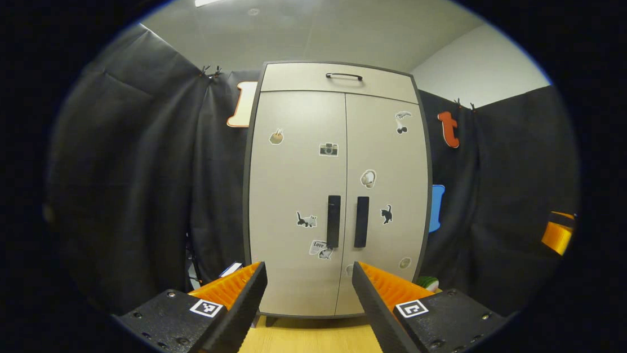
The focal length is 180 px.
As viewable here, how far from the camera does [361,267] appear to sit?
0.420 ft

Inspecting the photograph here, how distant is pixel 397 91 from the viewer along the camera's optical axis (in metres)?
0.485

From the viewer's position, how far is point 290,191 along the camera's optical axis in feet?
1.444

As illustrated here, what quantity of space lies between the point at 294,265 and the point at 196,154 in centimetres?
72.8

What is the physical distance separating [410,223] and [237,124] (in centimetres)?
85.0

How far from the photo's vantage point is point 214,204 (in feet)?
2.523

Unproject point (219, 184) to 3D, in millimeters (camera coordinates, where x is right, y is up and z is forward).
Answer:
(-449, -40, 782)

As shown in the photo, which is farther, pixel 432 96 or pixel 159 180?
pixel 432 96

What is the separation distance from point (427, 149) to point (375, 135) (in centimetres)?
17.5

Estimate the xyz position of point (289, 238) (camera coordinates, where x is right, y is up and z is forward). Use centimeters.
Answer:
(-6.0, -18.0, 43.1)

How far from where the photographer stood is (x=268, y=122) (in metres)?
0.454

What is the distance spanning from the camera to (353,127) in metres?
0.459

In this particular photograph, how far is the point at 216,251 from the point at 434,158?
1.303 metres

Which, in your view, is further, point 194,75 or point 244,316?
point 194,75

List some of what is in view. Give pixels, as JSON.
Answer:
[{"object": "counter", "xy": [312, 347]}]

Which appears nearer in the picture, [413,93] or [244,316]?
[244,316]

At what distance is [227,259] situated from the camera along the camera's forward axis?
0.762m

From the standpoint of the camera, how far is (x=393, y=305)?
0.219 feet
